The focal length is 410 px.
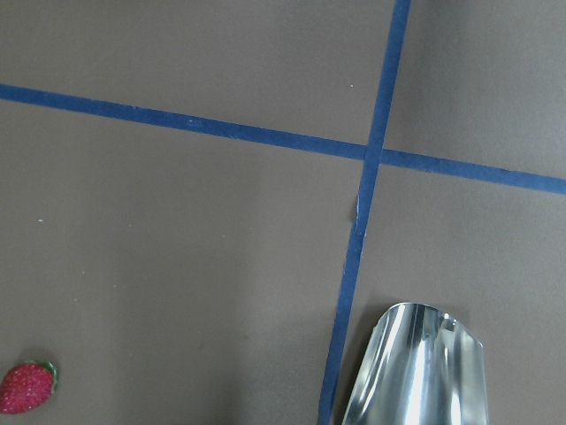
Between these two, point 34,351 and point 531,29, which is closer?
point 531,29

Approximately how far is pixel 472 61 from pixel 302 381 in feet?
0.80

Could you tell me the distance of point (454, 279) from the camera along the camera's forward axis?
0.28 meters

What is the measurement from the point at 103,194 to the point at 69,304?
0.08 metres

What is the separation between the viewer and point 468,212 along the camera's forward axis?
274 millimetres

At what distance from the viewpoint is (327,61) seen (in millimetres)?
266

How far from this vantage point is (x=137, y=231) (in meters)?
0.28

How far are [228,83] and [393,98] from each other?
108 millimetres

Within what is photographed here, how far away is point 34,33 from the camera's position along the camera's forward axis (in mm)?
267

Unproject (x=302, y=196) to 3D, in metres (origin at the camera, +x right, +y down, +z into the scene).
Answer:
(0.013, -0.010, 0.274)

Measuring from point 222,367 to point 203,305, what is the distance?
0.05m

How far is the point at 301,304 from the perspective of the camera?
0.920 ft

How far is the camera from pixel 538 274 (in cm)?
27.7

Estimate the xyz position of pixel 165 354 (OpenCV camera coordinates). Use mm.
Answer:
(-82, 100, 285)

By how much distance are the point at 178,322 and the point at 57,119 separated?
159mm

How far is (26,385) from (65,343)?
0.03 m

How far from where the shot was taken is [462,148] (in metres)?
0.27

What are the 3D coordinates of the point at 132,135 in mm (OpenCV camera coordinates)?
(-101, -50, 272)

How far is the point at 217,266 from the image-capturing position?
279 millimetres
